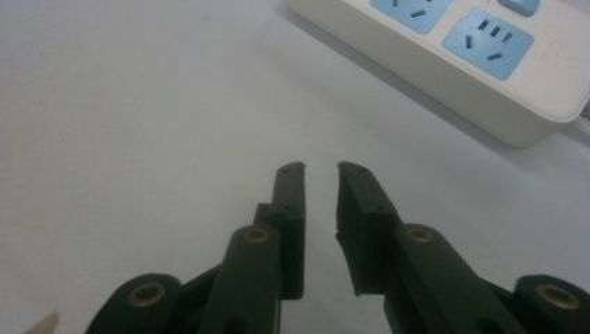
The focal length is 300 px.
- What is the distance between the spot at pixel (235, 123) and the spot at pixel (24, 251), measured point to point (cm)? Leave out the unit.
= 11.7
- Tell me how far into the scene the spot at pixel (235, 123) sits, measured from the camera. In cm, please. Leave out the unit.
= 16.4
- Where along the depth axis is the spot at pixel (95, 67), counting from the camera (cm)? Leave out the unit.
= 17.7
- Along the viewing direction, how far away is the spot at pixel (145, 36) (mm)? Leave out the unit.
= 184
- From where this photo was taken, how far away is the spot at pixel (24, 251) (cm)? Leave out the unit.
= 14.2
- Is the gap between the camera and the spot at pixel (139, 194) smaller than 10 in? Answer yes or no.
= Yes.
